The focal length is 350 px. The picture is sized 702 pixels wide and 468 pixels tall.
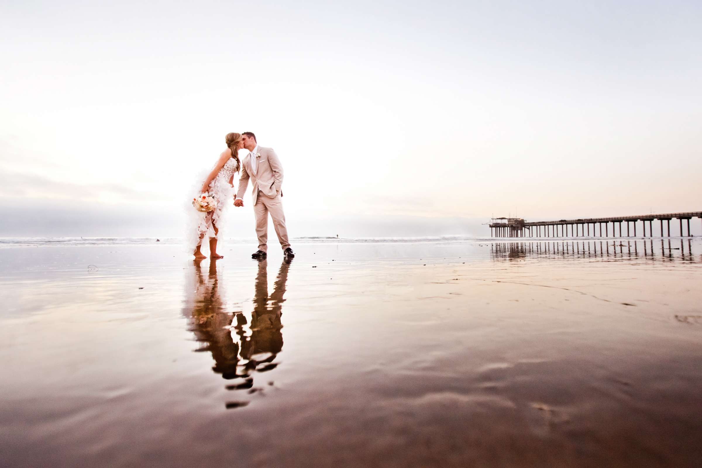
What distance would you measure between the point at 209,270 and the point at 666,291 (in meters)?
4.84

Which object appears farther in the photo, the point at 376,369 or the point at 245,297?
the point at 245,297

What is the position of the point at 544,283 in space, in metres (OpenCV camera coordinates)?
(1.75, 0.45, 3.17)

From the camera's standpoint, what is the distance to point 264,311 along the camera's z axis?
2133 mm

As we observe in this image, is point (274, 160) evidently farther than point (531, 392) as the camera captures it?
Yes

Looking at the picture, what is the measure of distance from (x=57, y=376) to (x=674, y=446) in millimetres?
1705

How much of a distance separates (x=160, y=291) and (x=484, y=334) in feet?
8.58

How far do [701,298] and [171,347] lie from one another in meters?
3.20

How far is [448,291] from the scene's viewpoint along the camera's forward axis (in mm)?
2818

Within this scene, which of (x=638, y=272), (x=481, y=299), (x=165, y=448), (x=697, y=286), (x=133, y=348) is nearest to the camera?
(x=165, y=448)

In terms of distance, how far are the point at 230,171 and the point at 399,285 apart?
220 inches

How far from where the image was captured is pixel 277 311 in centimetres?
214

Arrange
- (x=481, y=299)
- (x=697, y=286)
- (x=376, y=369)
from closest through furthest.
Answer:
(x=376, y=369)
(x=481, y=299)
(x=697, y=286)

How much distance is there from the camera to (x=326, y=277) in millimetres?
3928

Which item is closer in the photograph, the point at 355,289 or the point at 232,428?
the point at 232,428

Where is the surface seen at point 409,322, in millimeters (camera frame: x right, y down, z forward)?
(302, 459, 1813)

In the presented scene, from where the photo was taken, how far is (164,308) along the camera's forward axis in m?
2.27

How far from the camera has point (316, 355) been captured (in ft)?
4.35

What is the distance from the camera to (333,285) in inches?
129

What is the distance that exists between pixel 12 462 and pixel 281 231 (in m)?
6.80

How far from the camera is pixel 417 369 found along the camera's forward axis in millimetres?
1167

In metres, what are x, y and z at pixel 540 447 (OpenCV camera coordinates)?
(0.40, 0.45, 0.73)

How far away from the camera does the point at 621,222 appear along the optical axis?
1919 inches
